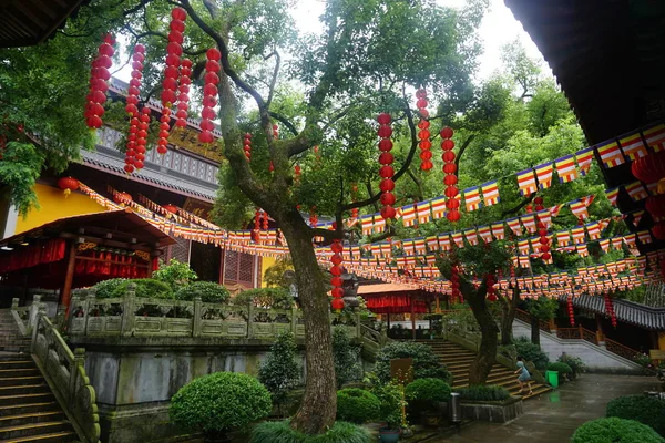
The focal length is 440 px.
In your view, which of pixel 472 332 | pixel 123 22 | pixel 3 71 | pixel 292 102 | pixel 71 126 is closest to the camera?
pixel 3 71

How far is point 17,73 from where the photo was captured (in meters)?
7.01

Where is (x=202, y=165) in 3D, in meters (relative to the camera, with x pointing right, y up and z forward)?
(-6.03, 2.59, 20.23)

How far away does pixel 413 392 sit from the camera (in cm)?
1182

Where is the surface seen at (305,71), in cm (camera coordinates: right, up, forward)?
(-57, 318, 925)

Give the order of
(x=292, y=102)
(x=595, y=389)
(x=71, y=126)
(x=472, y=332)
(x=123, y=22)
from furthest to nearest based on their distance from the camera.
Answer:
(x=472, y=332) > (x=595, y=389) > (x=292, y=102) > (x=71, y=126) > (x=123, y=22)

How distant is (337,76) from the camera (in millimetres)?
8922

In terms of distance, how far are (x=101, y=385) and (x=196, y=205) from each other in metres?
11.3

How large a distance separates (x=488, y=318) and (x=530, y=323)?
17843 millimetres

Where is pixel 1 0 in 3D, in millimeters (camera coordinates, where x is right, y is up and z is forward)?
(-2327, 1555, 3076)

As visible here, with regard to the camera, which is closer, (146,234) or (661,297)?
(146,234)

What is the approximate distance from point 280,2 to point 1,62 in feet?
19.6

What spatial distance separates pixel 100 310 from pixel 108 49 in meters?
5.99

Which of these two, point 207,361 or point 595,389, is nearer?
point 207,361

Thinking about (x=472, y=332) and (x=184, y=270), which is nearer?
(x=184, y=270)

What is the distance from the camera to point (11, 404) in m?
8.55

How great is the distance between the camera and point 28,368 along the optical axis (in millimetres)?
9758

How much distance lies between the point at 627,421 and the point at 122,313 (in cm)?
922

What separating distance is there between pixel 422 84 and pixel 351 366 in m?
8.28

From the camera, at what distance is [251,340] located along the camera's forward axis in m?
11.9

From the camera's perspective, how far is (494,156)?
15.4 m

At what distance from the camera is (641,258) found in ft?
45.0

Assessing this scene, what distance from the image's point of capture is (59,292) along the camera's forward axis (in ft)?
56.2
